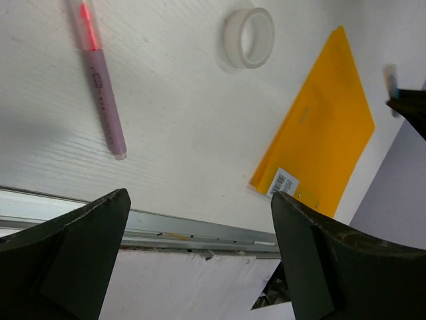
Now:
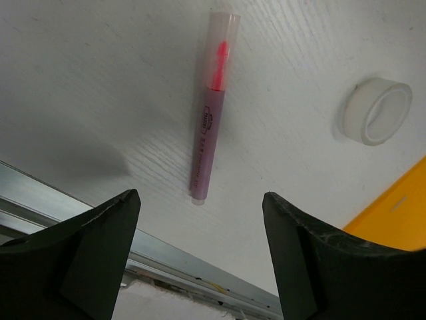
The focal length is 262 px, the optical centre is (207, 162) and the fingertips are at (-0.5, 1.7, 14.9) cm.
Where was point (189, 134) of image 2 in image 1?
[88, 98]
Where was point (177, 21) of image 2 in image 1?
out of view
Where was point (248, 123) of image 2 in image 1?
[139, 75]
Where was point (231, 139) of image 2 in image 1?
[129, 93]
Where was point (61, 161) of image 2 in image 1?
out of view
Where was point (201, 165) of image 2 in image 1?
[108, 121]
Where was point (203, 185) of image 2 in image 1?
[118, 139]
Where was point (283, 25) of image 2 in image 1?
out of view
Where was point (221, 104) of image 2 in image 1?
[103, 61]
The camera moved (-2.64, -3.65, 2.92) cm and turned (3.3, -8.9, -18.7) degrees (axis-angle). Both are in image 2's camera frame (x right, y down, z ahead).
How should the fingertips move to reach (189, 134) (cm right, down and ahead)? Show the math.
Same point in image 1: (88, 98)
Lens distortion: small
Corrected for the turn = (88, 98) rotated by (-3.3, 8.9, 18.7) degrees = (157, 90)
Shift in y = 90 - 134 = -44 px
Pixels from centre = 90 - 162 = -72 px
Depth = (focal length * move down - pixels from centre * move ahead) / shift = (262 * (-3.65) - (-72) * 2.92) / (-44) = (-956.3 - (-210.24)) / (-44) = -746.06 / (-44) = 17.0 cm
Right of the camera = (x - centre x) * depth / focal length = (189 - 207) * 17.0 / 262 = -1.2 cm
Down from the camera = (y - centre y) * depth / focal length = (134 - 162) * 17.0 / 262 = -1.8 cm
From the fingertips = (right, down, depth) - fingertips = (-1.2, -1.8, 17.0) - (-0.5, 1.7, 14.9) = (-0.7, -3.5, 2.1) cm
Would closing now pinch that exact spot? no
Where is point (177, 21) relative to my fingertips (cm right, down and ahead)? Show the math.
Same point in image 1: out of view, so can't triangulate
Depth ~ 13.2 cm
Right of the camera = (x - centre x) * depth / focal length = (177 - 207) * 13.2 / 262 = -1.5 cm
Down from the camera = (y - centre y) * depth / focal length = (21 - 162) * 13.2 / 262 = -7.1 cm
From the fingertips = (right, down, depth) - fingertips = (-1.5, -7.1, 13.2) - (-0.5, 1.7, 14.9) = (-1.0, -8.8, -1.7) cm
Would closing now pinch that exact spot? no
